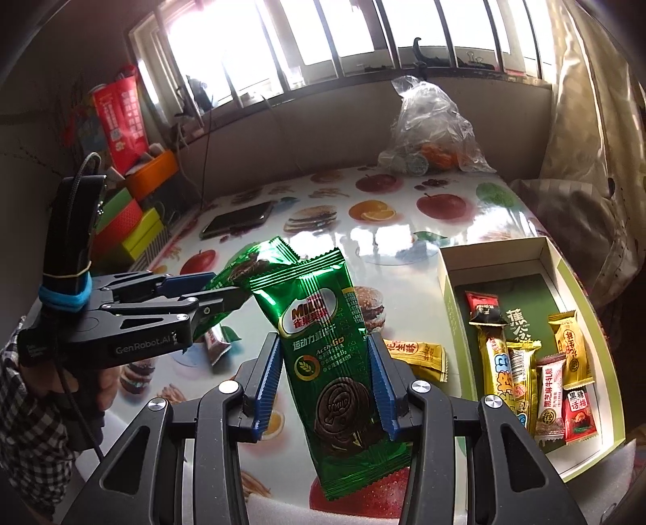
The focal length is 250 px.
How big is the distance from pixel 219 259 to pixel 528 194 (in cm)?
71.1

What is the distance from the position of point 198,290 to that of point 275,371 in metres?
0.142

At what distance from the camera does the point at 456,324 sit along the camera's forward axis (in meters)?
0.183

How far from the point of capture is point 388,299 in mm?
255

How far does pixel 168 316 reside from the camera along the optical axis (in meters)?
0.120

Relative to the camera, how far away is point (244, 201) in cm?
57.5

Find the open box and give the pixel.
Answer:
(446, 299)

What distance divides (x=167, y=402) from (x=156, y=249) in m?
0.617

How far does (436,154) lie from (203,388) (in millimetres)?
533

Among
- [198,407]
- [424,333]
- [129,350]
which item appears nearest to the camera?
[198,407]

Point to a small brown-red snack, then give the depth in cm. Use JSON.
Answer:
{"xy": [216, 343], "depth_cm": 25.0}

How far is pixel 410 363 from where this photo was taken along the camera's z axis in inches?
7.00

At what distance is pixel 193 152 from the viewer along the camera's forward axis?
596 mm

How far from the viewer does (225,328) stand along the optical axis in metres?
0.289

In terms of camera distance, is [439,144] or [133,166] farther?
[133,166]

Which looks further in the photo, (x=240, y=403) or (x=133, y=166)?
(x=133, y=166)

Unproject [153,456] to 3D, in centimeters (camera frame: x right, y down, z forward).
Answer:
(-4.5, 4.9, 4.1)

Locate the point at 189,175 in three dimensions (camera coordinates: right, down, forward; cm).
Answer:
(-40.3, -30.1, 63.5)

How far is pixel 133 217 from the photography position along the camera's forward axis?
0.455 meters
